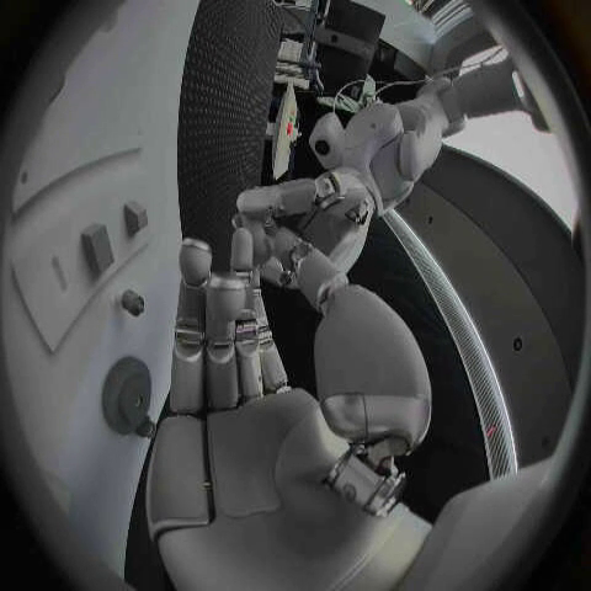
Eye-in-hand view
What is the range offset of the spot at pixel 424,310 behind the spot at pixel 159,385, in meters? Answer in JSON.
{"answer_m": 1.059}

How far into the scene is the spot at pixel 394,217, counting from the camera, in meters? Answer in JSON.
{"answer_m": 2.106}

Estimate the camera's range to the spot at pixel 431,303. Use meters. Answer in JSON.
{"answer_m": 1.318}

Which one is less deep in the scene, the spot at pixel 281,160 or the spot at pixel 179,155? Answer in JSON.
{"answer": "spot at pixel 179,155"}

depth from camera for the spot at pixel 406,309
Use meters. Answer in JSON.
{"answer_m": 1.165}

